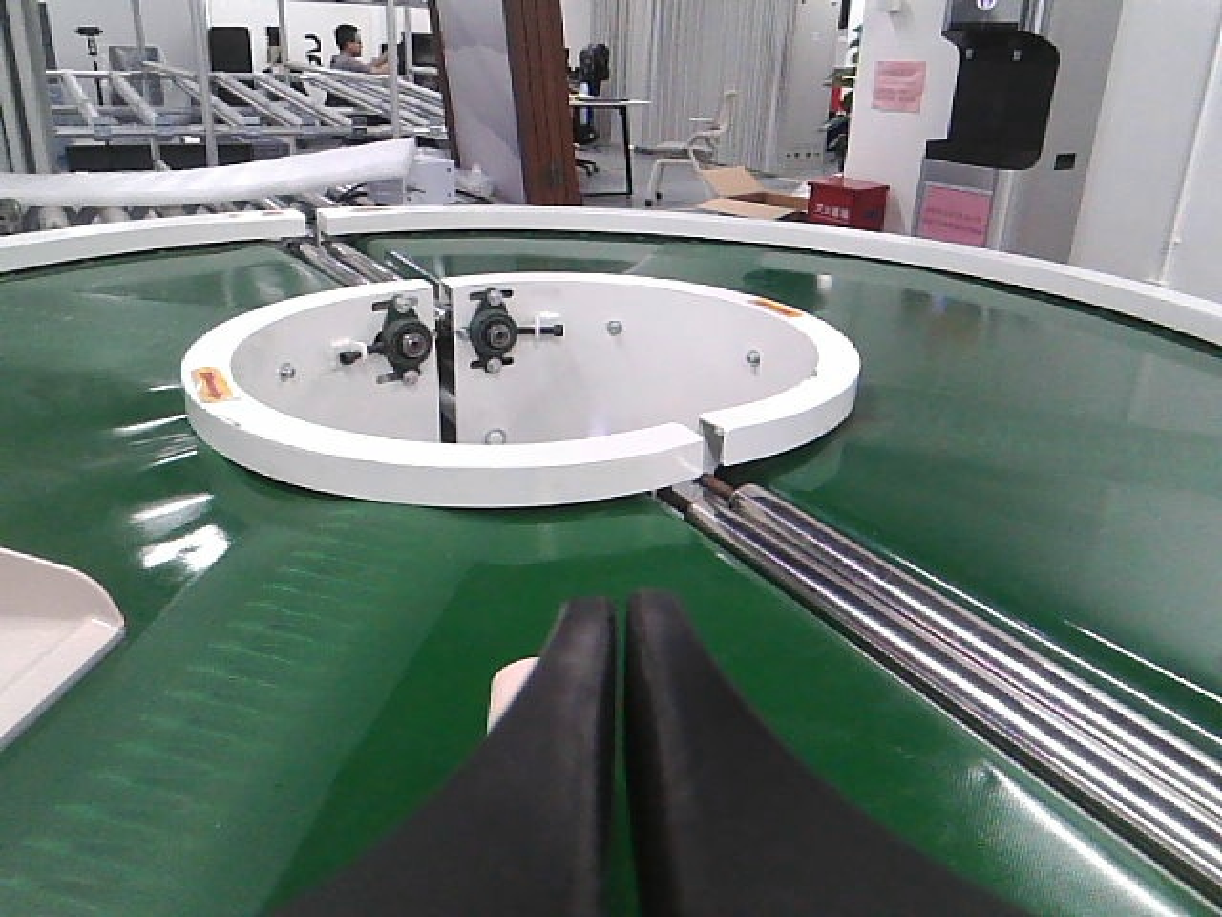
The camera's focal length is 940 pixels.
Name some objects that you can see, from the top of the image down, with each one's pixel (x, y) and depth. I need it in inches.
1. white plastic panel: [54, 247]; 51.9 in
2. white plastic panel: [1192, 316]; 46.1 in
3. white plastic panel: [632, 352]; 47.3 in
4. white plastic panel: [283, 356]; 38.6 in
5. white plastic panel: [56, 623]; 20.6 in
6. metal rod: [1156, 816]; 16.6 in

